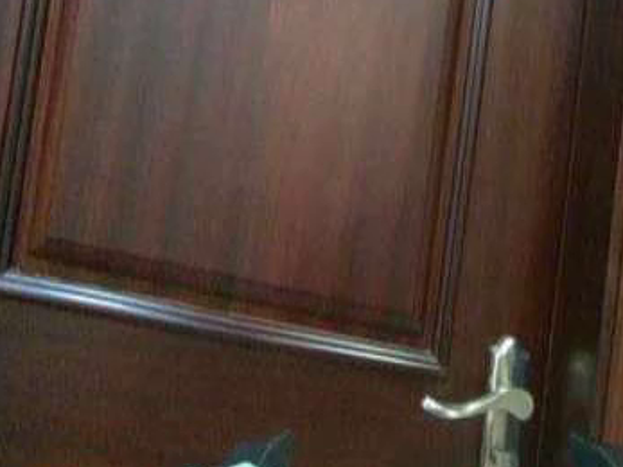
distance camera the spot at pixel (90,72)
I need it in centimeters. 59.1
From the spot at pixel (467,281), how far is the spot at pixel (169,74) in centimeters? 33.7
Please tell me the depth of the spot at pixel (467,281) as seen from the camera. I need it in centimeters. 60.8
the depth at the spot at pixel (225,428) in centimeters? 58.7
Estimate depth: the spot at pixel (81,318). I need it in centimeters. 58.3
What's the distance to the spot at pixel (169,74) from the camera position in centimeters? 59.5
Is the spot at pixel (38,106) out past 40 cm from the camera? Yes.
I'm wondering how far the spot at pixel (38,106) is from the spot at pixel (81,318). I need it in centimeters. 15.2
